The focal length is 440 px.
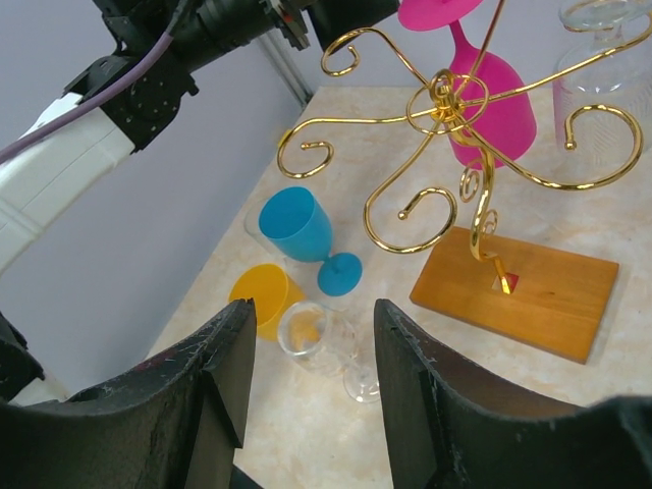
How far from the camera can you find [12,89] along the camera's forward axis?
0.594 metres

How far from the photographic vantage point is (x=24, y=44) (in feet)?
1.947

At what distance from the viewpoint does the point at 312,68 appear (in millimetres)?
927

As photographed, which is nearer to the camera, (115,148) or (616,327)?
(115,148)

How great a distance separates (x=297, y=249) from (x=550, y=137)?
0.403 m

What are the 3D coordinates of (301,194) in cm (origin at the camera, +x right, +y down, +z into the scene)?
(-3.2, -6.5, 56.9)

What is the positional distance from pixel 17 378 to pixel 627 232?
63.6cm

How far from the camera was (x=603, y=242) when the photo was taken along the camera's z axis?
0.526m

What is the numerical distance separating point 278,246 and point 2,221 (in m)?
0.299

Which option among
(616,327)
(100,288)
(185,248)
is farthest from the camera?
(185,248)

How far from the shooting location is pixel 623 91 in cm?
29.4

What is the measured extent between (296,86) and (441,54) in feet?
1.159

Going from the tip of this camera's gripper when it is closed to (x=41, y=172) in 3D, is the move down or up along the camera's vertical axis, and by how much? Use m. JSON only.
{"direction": "up", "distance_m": 0.074}

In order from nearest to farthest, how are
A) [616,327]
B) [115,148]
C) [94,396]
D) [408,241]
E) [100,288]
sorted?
[94,396]
[115,148]
[616,327]
[408,241]
[100,288]

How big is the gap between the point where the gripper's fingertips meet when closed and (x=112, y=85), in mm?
280

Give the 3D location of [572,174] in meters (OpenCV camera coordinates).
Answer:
(0.331, -0.094, 0.591)

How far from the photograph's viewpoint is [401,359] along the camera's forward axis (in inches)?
3.84

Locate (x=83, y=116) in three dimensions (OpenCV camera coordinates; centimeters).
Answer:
(-18.2, -9.6, 32.7)

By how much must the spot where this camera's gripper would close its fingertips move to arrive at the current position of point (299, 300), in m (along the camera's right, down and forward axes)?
(-0.027, 0.043, 0.366)

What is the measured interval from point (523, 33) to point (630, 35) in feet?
1.355

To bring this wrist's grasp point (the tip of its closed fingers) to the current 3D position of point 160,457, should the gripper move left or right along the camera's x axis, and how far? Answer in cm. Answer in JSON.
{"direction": "left", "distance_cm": 1.8}

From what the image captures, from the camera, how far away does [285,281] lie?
20.07 inches

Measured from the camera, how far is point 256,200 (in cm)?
86.3

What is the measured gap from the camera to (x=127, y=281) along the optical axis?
789mm

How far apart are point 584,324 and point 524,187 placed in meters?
0.217

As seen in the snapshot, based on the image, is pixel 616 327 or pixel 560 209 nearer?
pixel 616 327

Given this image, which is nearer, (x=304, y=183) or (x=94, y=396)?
(x=94, y=396)
